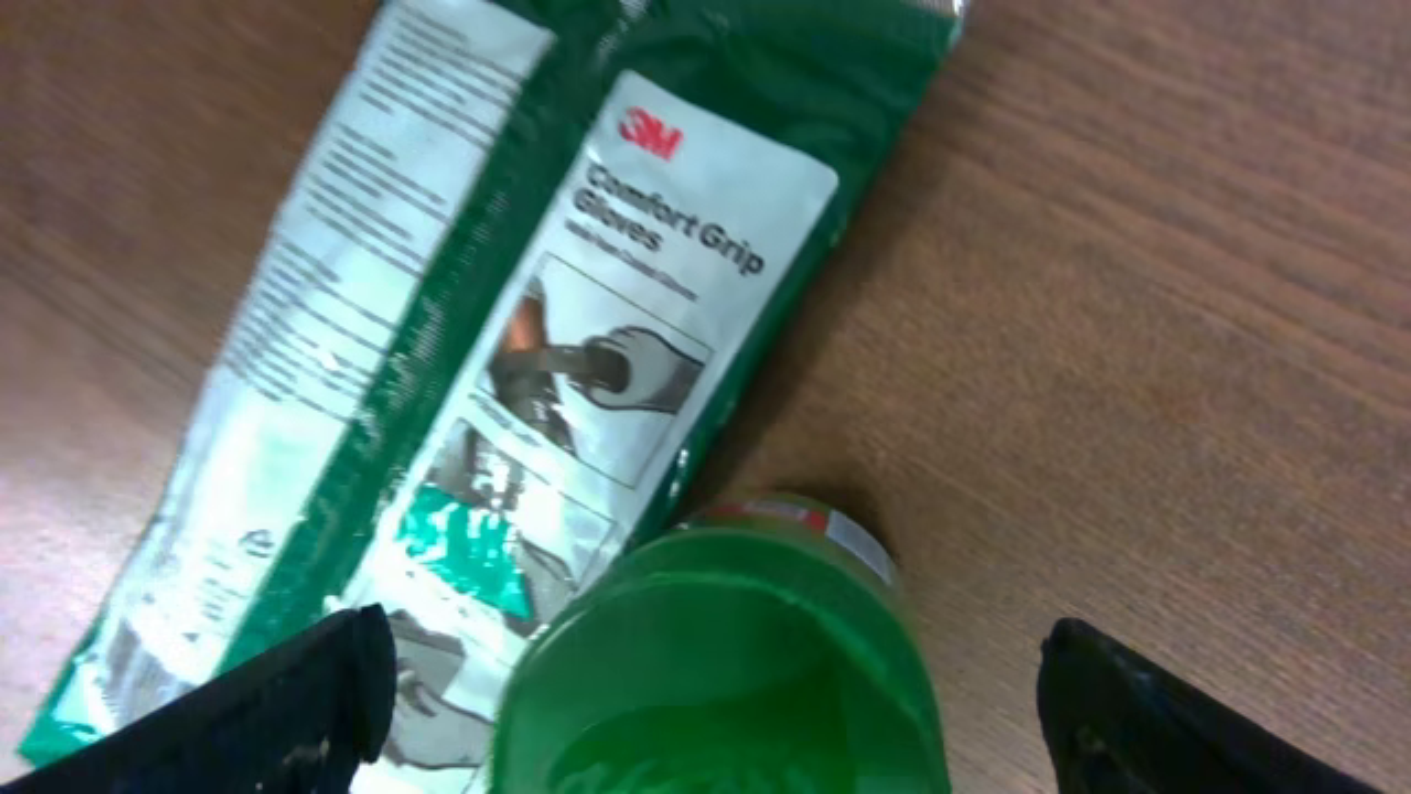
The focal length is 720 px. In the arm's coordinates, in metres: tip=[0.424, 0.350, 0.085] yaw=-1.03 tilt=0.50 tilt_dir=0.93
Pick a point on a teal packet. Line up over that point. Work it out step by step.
Teal packet: at (589, 166)
Where the gripper would land: (701, 652)
Gap right in the image ~ -0.044 m
Gap up in the image ~ 0.094 m
Image right, in the arm's axes = (cos(yaw), sin(yaw)) = (cos(-1.03), sin(-1.03)) = (0.515, -0.857)
Image up, in the arm's axes = (-sin(yaw), cos(yaw)) = (0.857, 0.515)
Move = gap right * image right + gap up * image up = -0.044 * (0.515, -0.857) + 0.094 * (0.857, 0.515) = (0.058, 0.086) m
Target = tip + move = (0.424, 0.350) + (0.058, 0.086) = (0.482, 0.436) m
Distance to move = sqrt(0.058**2 + 0.086**2) = 0.104 m
Lined up before moving (within 0.02 m)? 0.104 >= 0.02, so no
